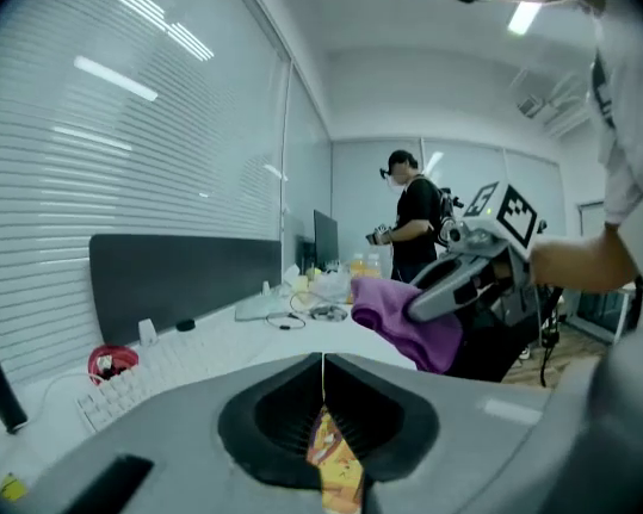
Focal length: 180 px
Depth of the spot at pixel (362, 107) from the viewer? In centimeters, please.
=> 195.1 centimeters
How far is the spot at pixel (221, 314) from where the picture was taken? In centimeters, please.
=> 52.8 centimeters
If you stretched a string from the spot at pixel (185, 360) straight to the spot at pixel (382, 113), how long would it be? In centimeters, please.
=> 278.9 centimeters
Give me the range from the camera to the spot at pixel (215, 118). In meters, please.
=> 0.517 meters
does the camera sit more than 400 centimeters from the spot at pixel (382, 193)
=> no
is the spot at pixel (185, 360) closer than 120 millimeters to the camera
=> no
